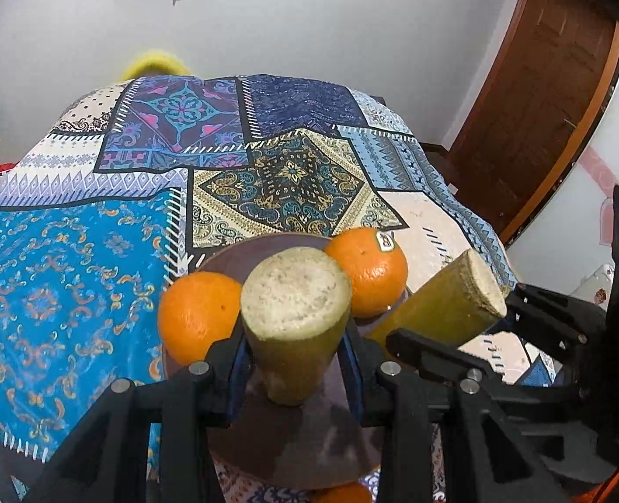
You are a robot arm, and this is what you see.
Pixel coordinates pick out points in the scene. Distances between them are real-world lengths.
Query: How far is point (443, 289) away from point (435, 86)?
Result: The Euclidean distance from point (443, 289) to point (435, 86) measures 1905mm.
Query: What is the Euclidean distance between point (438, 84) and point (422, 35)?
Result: From point (438, 84) to point (422, 35) it is 426mm.
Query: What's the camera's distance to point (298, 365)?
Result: The distance between the lens and point (298, 365) is 87mm.
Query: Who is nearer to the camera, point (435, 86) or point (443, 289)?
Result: Of the two, point (435, 86) and point (443, 289), the one nearest the camera is point (443, 289).
